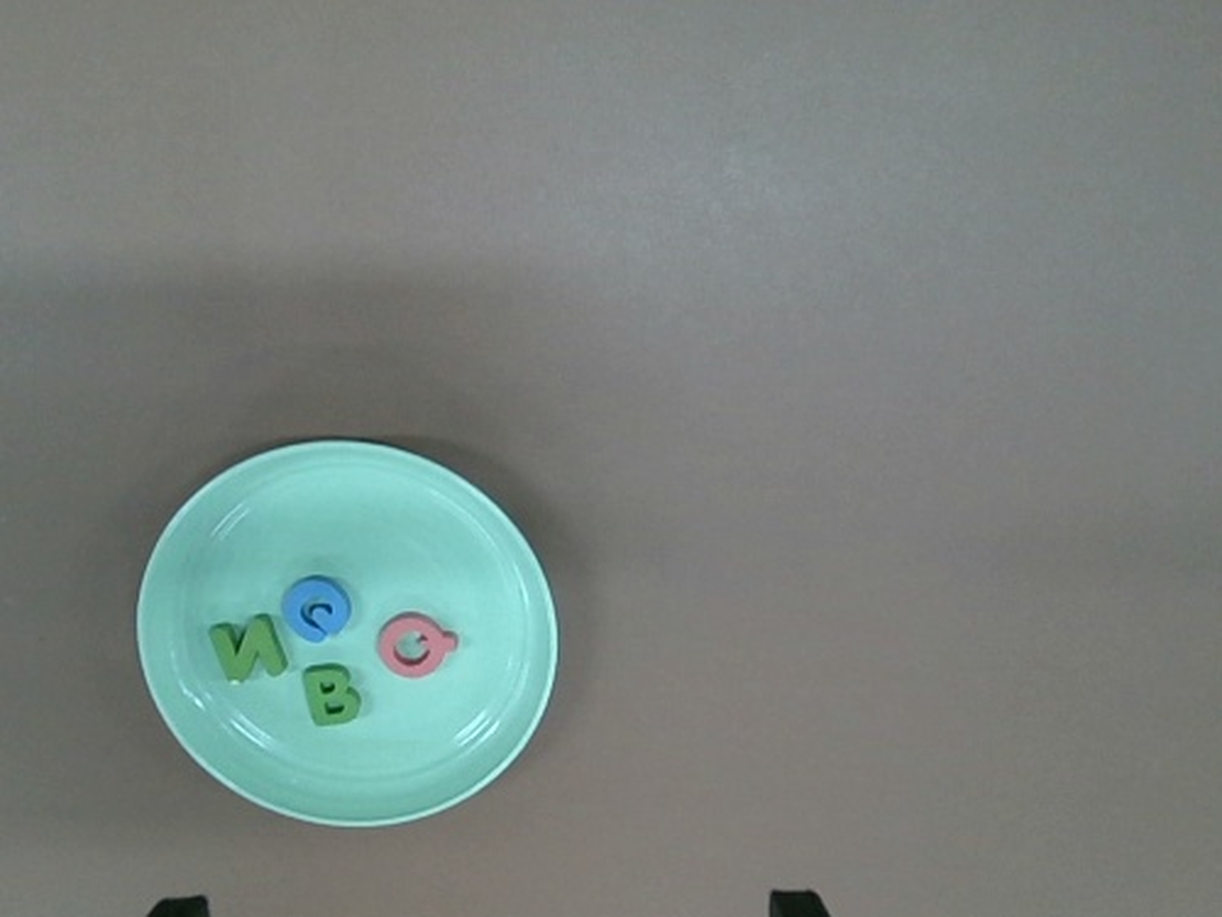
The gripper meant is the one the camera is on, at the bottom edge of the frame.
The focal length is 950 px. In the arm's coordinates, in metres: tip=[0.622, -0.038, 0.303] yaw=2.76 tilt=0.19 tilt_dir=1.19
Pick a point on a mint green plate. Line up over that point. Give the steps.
Mint green plate: pixel (382, 519)
Spot straight below the gripper: (523, 499)
Offset right in the image ~ -0.068 m
Offset up in the image ~ -0.008 m
Image right, in the arm's axes = (cos(yaw), sin(yaw)) = (cos(2.76), sin(2.76)) = (-0.928, 0.372)
Image up, in the arm's axes = (-sin(yaw), cos(yaw)) = (-0.372, -0.928)
Move = offset right * image right + offset up * image up = -0.068 * (-0.928, 0.372) + (-0.008) * (-0.372, -0.928) = (0.066, -0.018) m
Target = tip + move = (0.622, -0.038) + (0.066, -0.018) = (0.688, -0.056) m
Length of the move = sqrt(0.066**2 + (-0.018)**2) = 0.068 m
Already lined up (within 0.02 m)? 0.068 >= 0.02, so no
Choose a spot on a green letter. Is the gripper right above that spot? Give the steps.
Green letter: pixel (240, 649)
Spot straight below the gripper: (523, 499)
Offset right in the image ~ -0.141 m
Offset up in the image ~ -0.071 m
Image right, in the arm's axes = (cos(yaw), sin(yaw)) = (cos(2.76), sin(2.76)) = (-0.928, 0.372)
Image up, in the arm's axes = (-sin(yaw), cos(yaw)) = (-0.372, -0.928)
Move = offset right * image right + offset up * image up = -0.141 * (-0.928, 0.372) + (-0.071) * (-0.372, -0.928) = (0.157, 0.013) m
Target = tip + move = (0.622, -0.038) + (0.157, 0.013) = (0.779, -0.025) m
Length of the move = sqrt(0.157**2 + 0.013**2) = 0.158 m
Lined up (within 0.02 m)? 0.158 >= 0.02, so no
